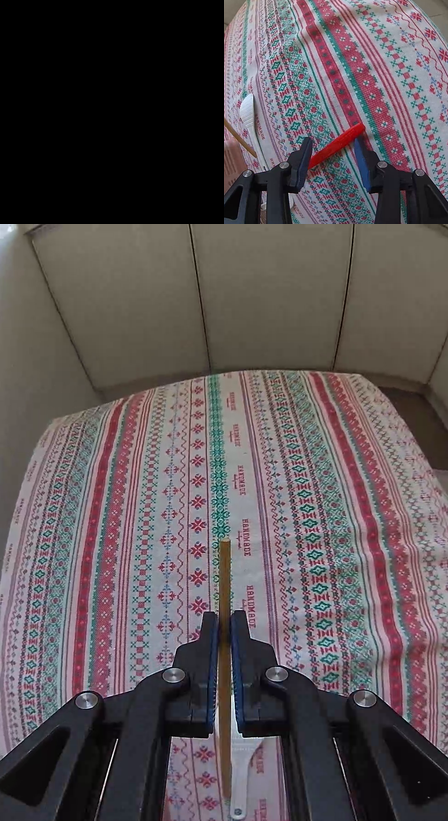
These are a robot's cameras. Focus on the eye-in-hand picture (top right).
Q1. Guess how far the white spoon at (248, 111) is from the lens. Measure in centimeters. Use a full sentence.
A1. In this image, the depth of the white spoon at (248, 111) is roughly 17.5 centimeters.

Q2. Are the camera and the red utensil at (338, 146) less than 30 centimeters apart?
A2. yes

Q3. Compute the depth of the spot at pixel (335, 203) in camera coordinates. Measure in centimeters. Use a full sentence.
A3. The spot at pixel (335, 203) has a depth from the camera of 13.2 centimeters.

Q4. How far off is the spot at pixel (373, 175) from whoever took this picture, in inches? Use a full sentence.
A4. Along the camera's viewing axis, the spot at pixel (373, 175) is 2.8 inches out.

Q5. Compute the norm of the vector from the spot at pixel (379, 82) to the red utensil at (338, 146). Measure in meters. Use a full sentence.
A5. The Euclidean distance from the spot at pixel (379, 82) to the red utensil at (338, 146) measures 0.075 meters.

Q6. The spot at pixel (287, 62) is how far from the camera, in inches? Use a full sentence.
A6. Along the camera's viewing axis, the spot at pixel (287, 62) is 6.1 inches out.

